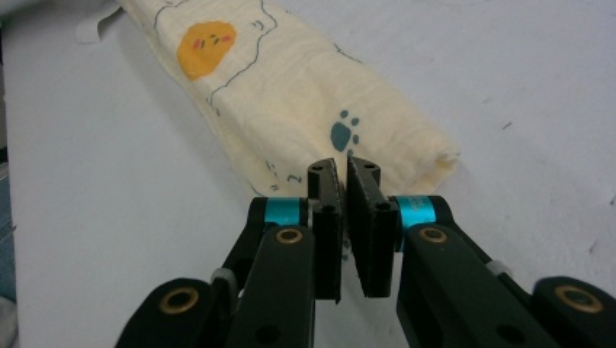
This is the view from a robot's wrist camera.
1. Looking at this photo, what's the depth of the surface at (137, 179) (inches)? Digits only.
6.6
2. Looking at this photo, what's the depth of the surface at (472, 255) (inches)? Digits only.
2.4
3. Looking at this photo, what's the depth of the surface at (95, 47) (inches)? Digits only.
9.8
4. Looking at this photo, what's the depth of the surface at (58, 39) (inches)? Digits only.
10.7
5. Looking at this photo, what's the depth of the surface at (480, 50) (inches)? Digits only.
5.9
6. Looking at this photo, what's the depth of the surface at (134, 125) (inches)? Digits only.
7.4
